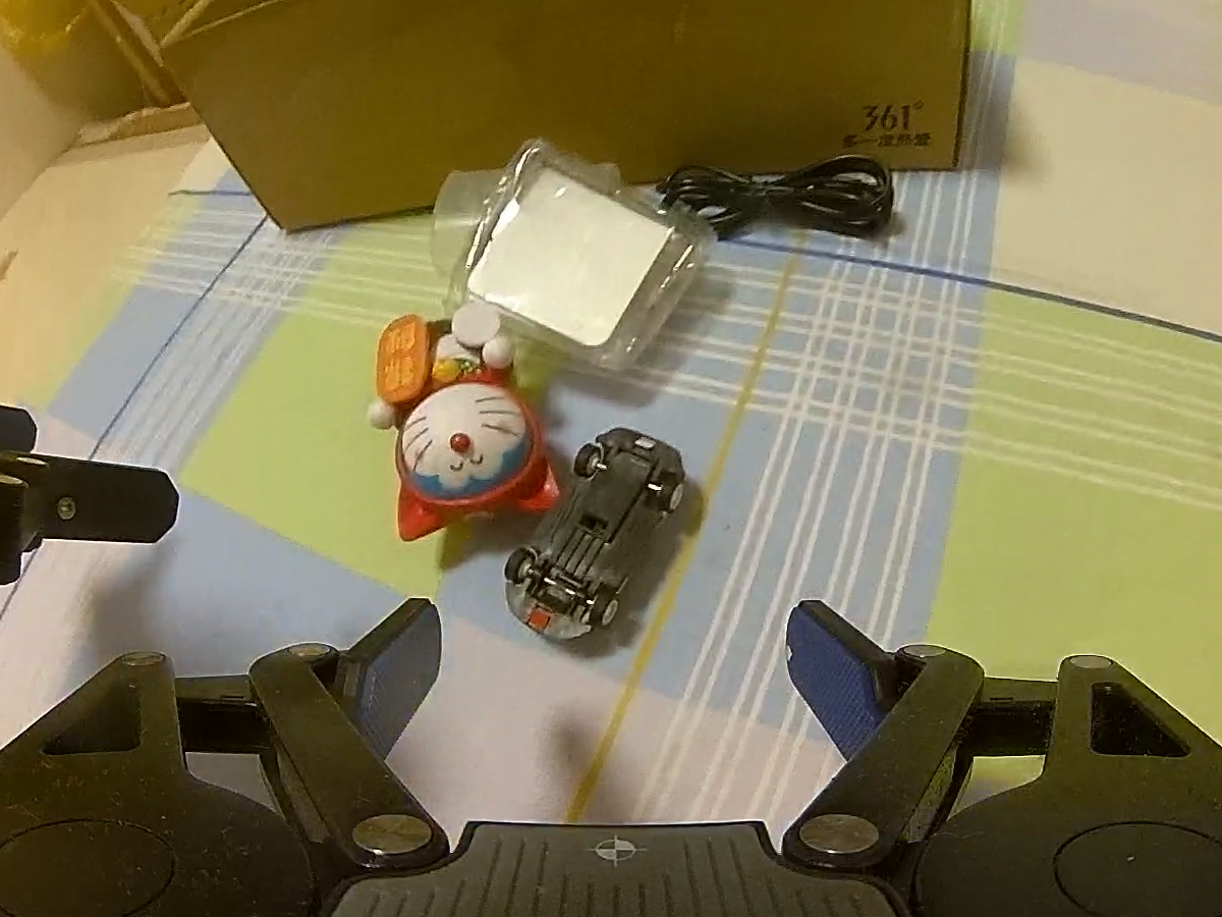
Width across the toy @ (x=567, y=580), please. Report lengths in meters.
0.029 m
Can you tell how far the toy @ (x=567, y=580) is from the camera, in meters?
0.208 m
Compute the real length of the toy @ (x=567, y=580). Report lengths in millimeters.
65 mm
